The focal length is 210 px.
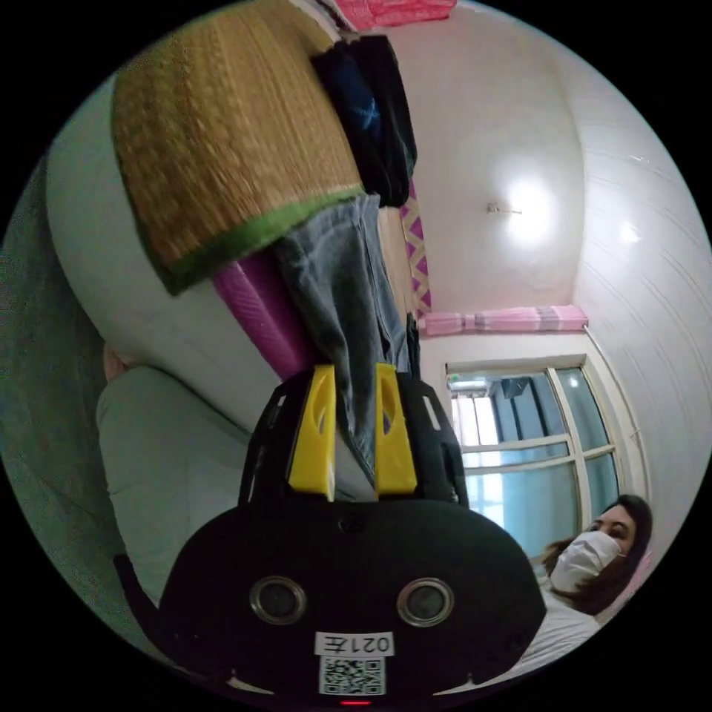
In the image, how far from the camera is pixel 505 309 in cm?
254.8

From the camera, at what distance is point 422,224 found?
84.11 inches

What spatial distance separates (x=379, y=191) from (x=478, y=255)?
2.466m

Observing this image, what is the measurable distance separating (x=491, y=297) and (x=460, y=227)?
1.095m

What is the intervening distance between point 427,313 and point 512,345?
1.345m

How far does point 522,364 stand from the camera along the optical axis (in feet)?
7.716

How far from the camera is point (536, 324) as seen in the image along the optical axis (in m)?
2.305

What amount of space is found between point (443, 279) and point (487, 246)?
2.482ft

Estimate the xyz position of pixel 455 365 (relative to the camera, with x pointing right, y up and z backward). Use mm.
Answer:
(1257, -32, -2571)

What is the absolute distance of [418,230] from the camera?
2196 millimetres

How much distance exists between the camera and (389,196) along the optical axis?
19.56 inches

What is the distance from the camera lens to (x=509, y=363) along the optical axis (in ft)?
7.834

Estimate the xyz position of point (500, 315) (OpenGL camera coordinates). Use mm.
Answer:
(1965, 656, -2476)

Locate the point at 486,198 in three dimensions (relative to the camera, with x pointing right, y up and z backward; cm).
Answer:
(146.1, 187.5, -166.3)

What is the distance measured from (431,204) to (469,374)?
85.73 inches

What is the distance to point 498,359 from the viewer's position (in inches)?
93.20

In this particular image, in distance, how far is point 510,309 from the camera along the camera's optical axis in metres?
2.486
